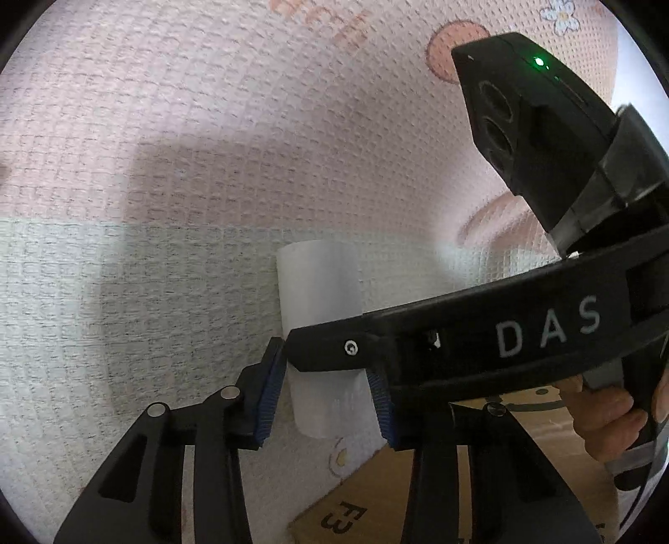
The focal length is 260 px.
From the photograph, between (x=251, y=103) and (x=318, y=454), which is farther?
(x=318, y=454)

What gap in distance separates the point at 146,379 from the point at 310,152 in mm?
153

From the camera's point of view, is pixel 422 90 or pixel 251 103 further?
pixel 422 90

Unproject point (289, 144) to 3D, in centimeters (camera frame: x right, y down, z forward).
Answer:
(-2.5, -8.1, 13.9)

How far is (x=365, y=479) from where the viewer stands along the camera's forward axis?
14.3cm

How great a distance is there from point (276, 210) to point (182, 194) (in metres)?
0.056

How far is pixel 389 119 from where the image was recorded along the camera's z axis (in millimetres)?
151

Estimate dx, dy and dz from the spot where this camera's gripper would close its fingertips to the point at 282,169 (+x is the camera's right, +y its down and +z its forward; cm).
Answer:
(-2.8, -9.9, 1.0)

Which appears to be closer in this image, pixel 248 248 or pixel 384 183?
pixel 248 248

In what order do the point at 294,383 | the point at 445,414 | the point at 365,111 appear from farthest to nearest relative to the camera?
the point at 365,111
the point at 294,383
the point at 445,414

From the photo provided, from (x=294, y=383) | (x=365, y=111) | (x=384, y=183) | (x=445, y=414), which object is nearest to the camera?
(x=445, y=414)

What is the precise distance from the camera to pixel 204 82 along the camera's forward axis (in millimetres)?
88

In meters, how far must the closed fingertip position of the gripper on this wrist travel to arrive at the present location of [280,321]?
0.030

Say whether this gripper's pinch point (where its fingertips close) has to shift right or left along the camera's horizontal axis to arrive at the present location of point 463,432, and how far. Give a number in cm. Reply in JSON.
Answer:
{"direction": "right", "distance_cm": 4.2}

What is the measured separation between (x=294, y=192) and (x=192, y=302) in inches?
3.45

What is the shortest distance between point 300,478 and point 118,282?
0.143 m

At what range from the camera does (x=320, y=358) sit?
0.097m

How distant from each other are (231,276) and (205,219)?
0.102 feet

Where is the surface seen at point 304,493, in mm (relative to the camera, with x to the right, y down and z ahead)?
(-16, 134, 119)

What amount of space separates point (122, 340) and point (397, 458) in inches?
7.85

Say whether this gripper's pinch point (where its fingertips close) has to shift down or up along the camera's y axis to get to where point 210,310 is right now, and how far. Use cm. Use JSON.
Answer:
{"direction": "up", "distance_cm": 2.0}

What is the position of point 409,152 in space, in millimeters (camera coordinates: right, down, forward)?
(65, -105, 189)

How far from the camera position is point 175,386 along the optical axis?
88 mm

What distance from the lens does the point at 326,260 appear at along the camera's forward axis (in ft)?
0.388

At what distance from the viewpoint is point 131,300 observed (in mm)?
81

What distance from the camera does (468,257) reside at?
1.081ft

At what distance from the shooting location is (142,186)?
8.6 centimetres
